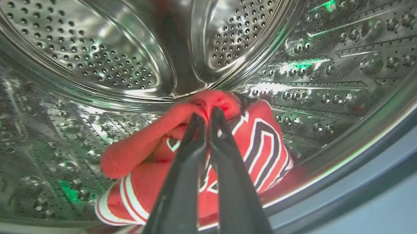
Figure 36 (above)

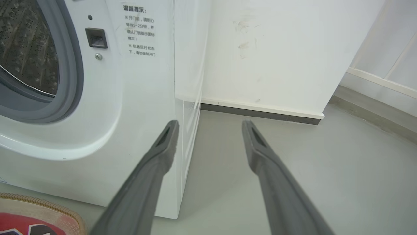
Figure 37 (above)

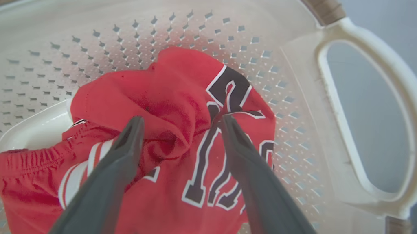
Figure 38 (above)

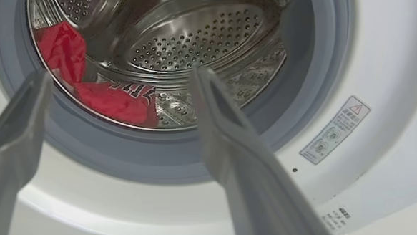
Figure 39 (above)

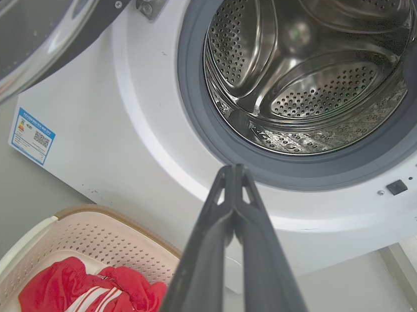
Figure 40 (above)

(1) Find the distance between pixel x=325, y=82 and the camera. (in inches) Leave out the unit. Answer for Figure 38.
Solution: 5.5
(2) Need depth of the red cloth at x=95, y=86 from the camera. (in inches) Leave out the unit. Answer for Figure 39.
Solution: 20.3
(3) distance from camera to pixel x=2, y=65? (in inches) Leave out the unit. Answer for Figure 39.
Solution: 12.9
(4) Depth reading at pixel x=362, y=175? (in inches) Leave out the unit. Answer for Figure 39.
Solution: 16.2
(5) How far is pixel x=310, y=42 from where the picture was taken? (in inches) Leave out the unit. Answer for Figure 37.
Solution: 27.2
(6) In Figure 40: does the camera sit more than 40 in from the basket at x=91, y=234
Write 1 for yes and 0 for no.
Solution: 0
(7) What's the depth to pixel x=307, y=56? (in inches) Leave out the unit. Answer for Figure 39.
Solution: 14.4
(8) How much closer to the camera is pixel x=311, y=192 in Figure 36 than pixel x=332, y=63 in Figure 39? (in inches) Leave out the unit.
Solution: 6.2
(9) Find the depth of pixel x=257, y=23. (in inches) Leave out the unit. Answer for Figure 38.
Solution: 5.6
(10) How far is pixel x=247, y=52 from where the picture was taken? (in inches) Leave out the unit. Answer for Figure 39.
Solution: 30.5
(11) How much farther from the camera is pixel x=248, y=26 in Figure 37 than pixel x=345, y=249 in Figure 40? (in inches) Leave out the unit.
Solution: 10.9
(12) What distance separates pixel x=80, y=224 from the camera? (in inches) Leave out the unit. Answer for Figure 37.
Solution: 12.1
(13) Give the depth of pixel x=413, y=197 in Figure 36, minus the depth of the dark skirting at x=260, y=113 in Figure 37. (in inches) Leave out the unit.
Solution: -30.5
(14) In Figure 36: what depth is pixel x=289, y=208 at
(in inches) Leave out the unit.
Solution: 7.9
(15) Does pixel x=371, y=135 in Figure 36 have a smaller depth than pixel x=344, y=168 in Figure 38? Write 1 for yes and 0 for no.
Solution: 0
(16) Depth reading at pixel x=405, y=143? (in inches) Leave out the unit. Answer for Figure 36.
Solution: 5.9
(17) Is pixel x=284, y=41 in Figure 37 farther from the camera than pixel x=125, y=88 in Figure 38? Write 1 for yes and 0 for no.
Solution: 1
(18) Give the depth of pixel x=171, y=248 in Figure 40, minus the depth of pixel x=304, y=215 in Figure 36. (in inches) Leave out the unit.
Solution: 10.2
